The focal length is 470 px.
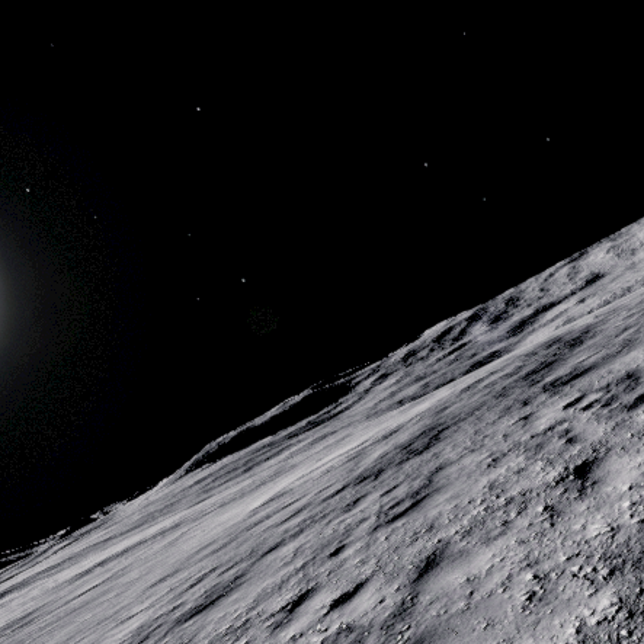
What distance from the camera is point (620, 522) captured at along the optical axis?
4014 mm

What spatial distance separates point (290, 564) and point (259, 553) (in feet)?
7.99

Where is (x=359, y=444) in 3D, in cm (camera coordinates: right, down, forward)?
(177, 547, 2044)

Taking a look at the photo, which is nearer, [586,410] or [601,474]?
[601,474]

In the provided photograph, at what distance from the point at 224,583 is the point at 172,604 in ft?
5.26

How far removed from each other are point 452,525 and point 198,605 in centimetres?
564

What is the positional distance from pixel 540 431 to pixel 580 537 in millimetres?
4171

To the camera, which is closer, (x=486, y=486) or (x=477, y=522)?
(x=477, y=522)

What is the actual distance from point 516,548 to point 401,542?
2173 millimetres

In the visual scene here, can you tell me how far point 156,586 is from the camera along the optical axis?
12.9m

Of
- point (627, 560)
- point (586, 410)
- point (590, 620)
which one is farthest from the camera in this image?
point (586, 410)

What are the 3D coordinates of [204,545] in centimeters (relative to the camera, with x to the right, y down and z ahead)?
(-369, 724, 1527)

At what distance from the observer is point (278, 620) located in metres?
6.13

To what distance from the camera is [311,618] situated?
5611mm

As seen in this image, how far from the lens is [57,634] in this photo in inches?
535

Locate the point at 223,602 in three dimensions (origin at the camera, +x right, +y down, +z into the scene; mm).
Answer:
(-1677, 4928, 8266)

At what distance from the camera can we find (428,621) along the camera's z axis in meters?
4.19

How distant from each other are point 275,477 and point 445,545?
20803mm

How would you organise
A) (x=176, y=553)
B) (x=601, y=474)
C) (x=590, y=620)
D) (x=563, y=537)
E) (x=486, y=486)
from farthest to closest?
(x=176, y=553)
(x=486, y=486)
(x=601, y=474)
(x=563, y=537)
(x=590, y=620)

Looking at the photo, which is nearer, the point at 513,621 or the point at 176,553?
the point at 513,621

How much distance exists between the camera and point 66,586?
24.7 meters

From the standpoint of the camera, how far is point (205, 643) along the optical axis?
22.2 ft

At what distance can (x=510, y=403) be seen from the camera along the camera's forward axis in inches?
464
